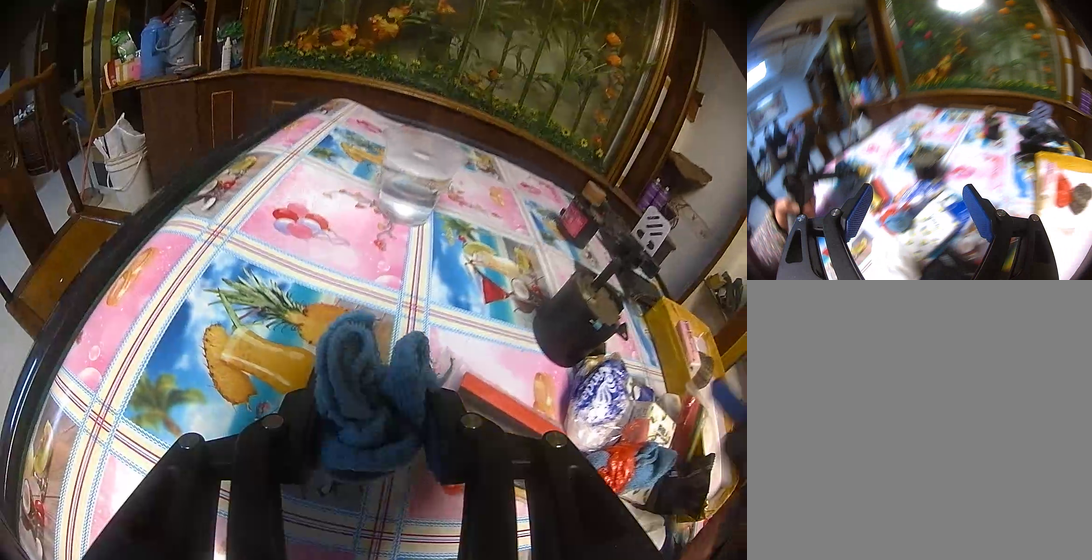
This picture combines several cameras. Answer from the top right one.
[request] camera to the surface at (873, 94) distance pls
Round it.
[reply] About 166 cm from the camera.
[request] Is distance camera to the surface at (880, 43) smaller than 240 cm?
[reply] Yep.
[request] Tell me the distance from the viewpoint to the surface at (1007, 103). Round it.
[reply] 94 cm from the camera.
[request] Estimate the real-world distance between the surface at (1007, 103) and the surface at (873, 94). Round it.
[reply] My estimate is 163 cm.
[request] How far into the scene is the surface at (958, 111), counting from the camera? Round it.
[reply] The camera is 60 cm from the surface at (958, 111).
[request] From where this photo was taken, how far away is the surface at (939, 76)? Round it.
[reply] It's roughly 123 cm from the lens.
